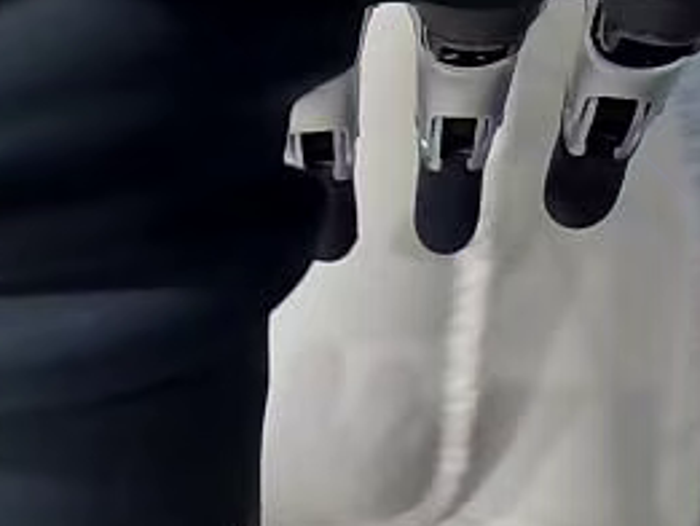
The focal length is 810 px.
Please report the distance between the lens and the surface at (588, 143).

about 172 mm

What's the depth of the surface at (14, 339) in this frame?

about 52 mm

Does the surface at (457, 76) or the surface at (430, 183) sit farther from the camera?

the surface at (430, 183)

Which of these is closer to the viewer: the surface at (446, 76) or the surface at (138, 132)?

the surface at (138, 132)

Need depth of the surface at (594, 60) from the camera.

about 150 mm

Measure the straight-line distance from the surface at (588, 143) to the surface at (457, 76).

about 34 mm

